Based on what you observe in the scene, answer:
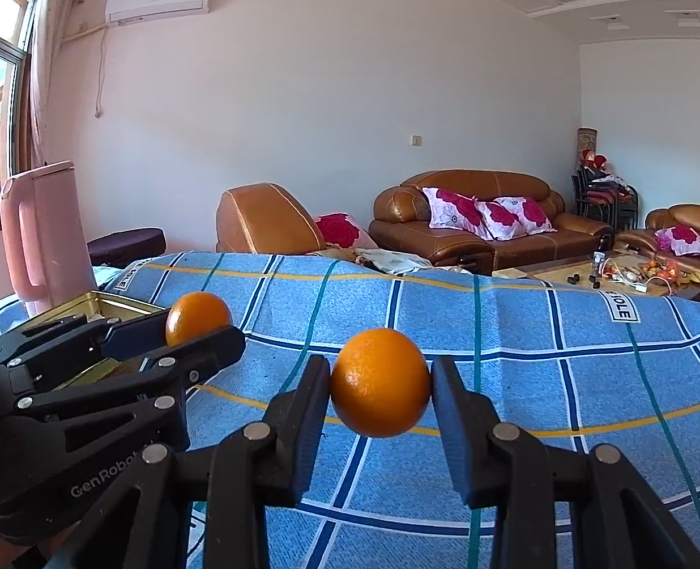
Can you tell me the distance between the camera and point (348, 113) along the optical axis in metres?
2.478

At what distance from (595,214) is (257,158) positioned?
132.13 inches

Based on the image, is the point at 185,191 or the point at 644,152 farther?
the point at 644,152

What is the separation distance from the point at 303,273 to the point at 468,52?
10.946ft

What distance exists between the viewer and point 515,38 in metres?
2.717

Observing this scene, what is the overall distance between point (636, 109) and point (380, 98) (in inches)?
120.17

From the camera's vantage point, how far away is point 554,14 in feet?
8.100

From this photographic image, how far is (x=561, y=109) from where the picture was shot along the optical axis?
3.199 m

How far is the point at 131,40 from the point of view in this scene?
1.671 m

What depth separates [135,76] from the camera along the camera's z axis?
1798 millimetres

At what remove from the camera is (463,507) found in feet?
0.538

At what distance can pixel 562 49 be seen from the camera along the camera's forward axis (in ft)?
9.685

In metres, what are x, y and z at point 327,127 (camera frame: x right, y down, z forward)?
(-0.186, -1.189, 2.460)

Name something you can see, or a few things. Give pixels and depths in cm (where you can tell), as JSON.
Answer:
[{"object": "tin", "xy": [112, 304], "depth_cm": 36.9}, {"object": "pink jug", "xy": [42, 230]}]

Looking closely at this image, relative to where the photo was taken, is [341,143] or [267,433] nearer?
[267,433]

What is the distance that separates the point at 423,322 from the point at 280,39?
264.0 centimetres

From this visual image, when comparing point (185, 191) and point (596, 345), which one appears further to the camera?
point (185, 191)

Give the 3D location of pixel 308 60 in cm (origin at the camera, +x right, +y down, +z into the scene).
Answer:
(-34.7, -167.8, 222.6)
